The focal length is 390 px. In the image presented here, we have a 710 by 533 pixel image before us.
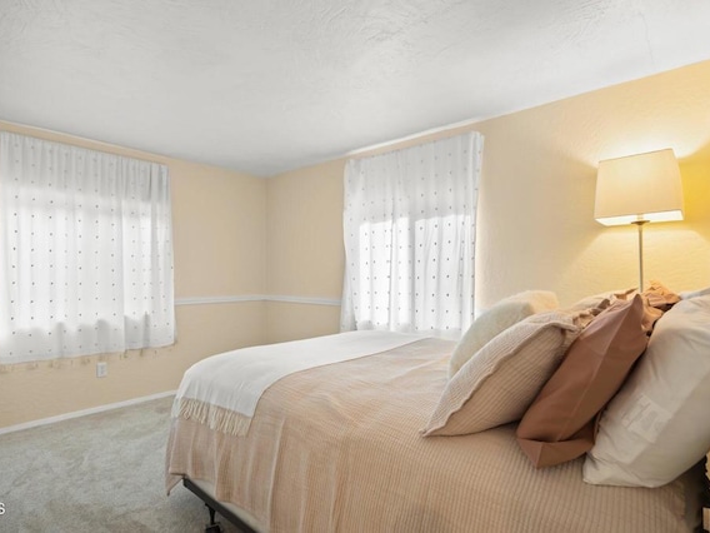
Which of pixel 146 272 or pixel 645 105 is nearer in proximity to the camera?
pixel 645 105

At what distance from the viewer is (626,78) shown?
2425mm

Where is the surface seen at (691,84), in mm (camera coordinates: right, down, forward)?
(1932, -1044, 2256)

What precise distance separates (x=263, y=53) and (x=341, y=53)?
424 millimetres

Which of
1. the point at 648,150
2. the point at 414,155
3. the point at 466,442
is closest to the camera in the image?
the point at 466,442

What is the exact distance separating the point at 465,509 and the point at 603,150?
95.8 inches

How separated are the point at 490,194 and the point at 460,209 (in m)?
0.25

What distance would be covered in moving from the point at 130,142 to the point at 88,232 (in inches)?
34.3

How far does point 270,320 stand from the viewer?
476 centimetres

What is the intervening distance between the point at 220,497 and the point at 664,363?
65.2 inches

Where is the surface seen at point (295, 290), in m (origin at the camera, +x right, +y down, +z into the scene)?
(-0.68, 0.28, 4.46)

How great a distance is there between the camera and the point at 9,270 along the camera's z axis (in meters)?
2.93

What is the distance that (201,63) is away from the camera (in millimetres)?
2179

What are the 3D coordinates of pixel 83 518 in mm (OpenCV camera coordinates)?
(-1336, 1237, 1901)

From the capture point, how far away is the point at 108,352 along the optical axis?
3.42 meters

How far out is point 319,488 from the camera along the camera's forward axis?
129 centimetres

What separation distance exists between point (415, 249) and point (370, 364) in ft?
5.21

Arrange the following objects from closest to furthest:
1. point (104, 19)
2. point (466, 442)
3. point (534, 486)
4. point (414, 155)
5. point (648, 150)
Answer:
1. point (534, 486)
2. point (466, 442)
3. point (104, 19)
4. point (648, 150)
5. point (414, 155)

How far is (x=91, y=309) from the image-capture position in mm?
3331

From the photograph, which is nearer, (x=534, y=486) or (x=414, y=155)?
(x=534, y=486)

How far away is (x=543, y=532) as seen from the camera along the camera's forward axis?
34.8 inches

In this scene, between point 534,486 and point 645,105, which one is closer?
point 534,486

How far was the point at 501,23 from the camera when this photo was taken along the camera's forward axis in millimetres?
1886
